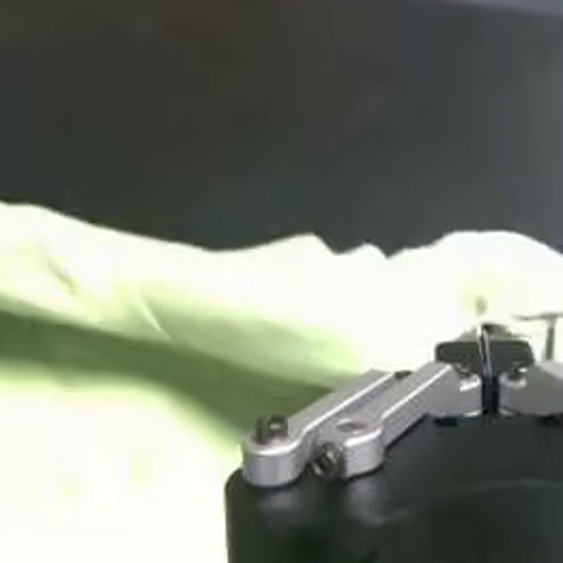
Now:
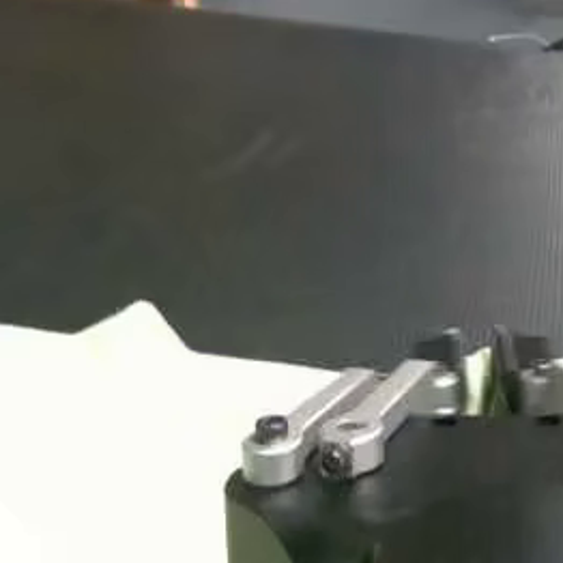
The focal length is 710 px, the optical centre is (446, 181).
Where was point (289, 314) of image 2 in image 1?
[401, 240]
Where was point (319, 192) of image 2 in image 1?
[423, 147]
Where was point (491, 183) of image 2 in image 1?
[559, 144]
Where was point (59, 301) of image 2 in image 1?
[240, 224]
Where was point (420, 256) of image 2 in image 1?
[499, 201]
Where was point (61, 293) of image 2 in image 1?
[241, 218]
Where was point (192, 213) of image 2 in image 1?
[328, 161]
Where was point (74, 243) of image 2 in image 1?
[246, 182]
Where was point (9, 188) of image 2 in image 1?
[194, 137]
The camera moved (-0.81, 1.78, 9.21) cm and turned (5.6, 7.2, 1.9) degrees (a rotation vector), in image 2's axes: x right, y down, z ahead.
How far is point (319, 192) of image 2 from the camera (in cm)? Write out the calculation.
In image 1: (423, 147)
Lens distortion: small
Corrected for the turn = (423, 147) rotated by (-5.6, -7.2, -1.9) degrees = (333, 219)
Shift in y = 219 - 192 = 27 px
Pixels from centre = 219 - 181 = 38 px
Depth = (focal length · move down - pixels from centre · move ahead) / shift = (710 · 1.78 - 38 · 9.21) / 27 = (1263.8 - 349.98) / 27 = 913.82 / 27 = 33.8 cm
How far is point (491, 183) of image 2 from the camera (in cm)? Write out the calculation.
In image 1: (559, 144)
Lens distortion: small
Corrected for the turn = (559, 144) rotated by (-5.6, -7.2, -1.9) degrees = (469, 211)
Shift in y = 211 - 183 = 28 px
Pixels from centre = 211 - 181 = 30 px
Depth = (focal length · move down - pixels from centre · move ahead) / shift = (710 · 1.78 - 30 · 9.21) / 28 = (1263.8 - 276.3) / 28 = 987.5 / 28 = 35.3 cm
